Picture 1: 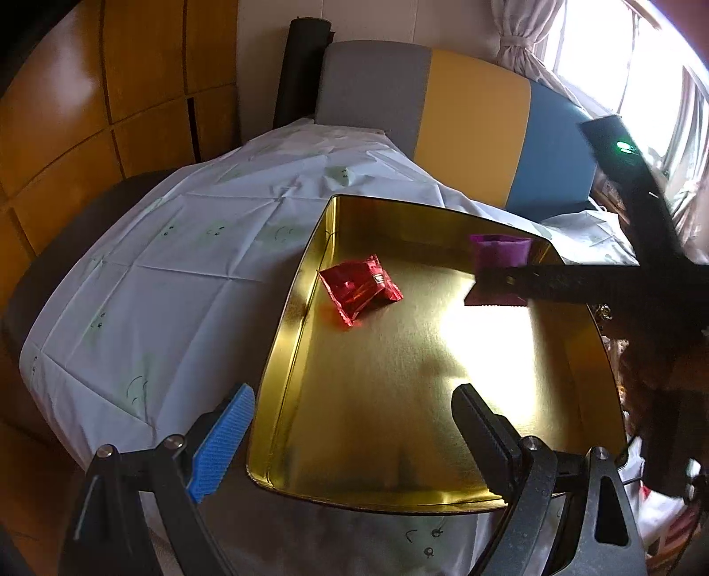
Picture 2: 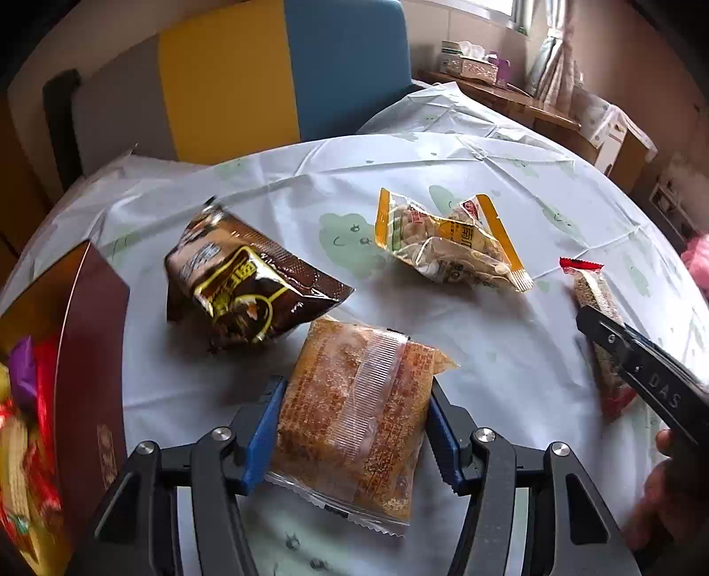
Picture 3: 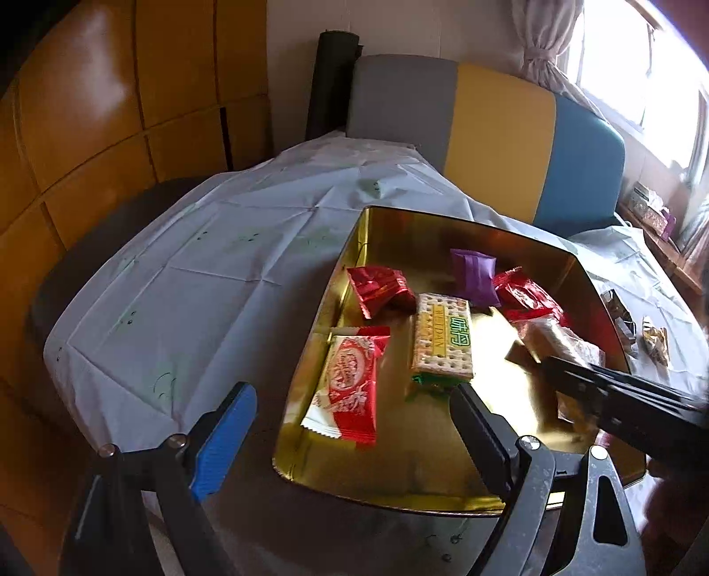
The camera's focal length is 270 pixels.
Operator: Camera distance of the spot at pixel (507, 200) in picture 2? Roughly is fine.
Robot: 22 cm from the camera.
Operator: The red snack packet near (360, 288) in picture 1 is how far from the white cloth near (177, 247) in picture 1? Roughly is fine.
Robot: Around 25 cm.
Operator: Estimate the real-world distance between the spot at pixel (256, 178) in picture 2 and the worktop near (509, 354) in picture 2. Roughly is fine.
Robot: Best guess: 26 cm.
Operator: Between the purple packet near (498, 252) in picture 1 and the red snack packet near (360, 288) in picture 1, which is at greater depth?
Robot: The red snack packet.
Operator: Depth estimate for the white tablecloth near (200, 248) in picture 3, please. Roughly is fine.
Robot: The white tablecloth near (200, 248) in picture 3 sits about 33 cm away.
